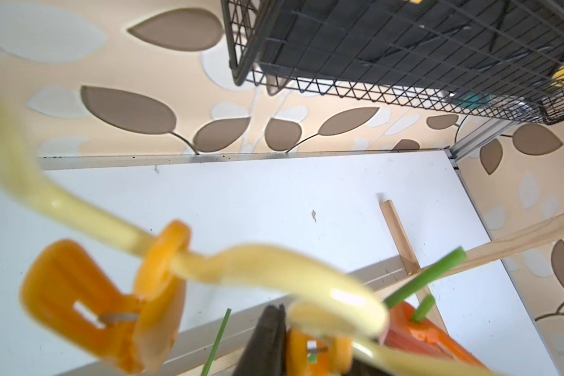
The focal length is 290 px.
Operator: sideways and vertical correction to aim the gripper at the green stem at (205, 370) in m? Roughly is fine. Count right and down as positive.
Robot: -0.12, 0.26
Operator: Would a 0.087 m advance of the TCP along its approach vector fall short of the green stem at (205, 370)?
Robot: Yes.
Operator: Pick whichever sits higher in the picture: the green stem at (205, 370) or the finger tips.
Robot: The finger tips.
